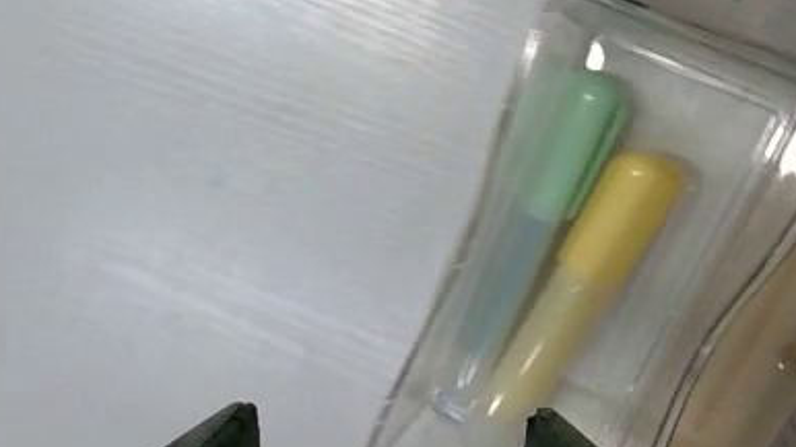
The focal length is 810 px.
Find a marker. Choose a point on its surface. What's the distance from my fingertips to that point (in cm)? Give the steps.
Where the fingertips would meet: at (388, 423), depth ≈ 14.9 cm
Marker: at (638, 190), depth ≈ 24.9 cm
Ahead = object depth − fingertip depth = 24.9 − 14.9 = 10.0 cm
Right of the fingertips ≈ 7.3 cm
Down from the fingertips ≈ -5.9 cm
Straight-line distance = √(ahead² + right² + down²) = √(10.0² + 7.3² + (-5.9)²) = 13.7 cm
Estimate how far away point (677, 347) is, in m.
0.281
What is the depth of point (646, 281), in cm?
27.6
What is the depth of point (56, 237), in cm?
32.2
